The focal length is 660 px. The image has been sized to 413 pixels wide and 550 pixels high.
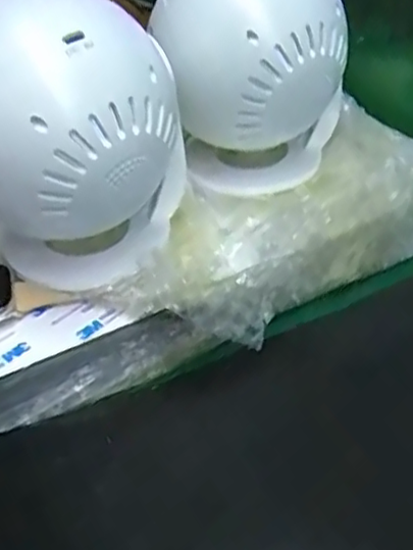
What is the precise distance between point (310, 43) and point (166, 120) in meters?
0.090

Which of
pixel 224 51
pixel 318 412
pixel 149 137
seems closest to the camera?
pixel 149 137

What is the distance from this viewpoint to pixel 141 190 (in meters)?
0.303

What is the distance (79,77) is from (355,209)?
0.170m

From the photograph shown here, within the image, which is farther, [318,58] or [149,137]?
[318,58]

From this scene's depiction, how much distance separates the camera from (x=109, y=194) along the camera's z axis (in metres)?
0.290

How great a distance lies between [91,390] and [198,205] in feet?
0.384

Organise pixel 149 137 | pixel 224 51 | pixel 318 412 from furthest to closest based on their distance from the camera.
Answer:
pixel 318 412 → pixel 224 51 → pixel 149 137

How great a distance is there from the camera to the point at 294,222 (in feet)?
1.093

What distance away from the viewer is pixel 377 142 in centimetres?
39.1

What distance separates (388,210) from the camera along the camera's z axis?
36.6 centimetres

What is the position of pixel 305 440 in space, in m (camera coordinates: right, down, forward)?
(0.056, 0.094, 0.368)

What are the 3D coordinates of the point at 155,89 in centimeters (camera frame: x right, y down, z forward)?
(-2.1, -7.8, 28.2)

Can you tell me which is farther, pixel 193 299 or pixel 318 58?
pixel 318 58

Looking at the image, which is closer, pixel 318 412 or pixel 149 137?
pixel 149 137

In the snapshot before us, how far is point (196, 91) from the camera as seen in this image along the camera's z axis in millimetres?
351

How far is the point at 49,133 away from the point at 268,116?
0.126 metres

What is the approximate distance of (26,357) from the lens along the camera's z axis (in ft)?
0.983

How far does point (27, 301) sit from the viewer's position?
319mm

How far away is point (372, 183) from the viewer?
1.180ft

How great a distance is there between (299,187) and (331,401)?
12.7cm

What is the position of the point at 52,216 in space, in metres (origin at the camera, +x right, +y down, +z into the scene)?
(-0.065, -0.024, 0.281)

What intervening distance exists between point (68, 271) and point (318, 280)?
0.135 metres
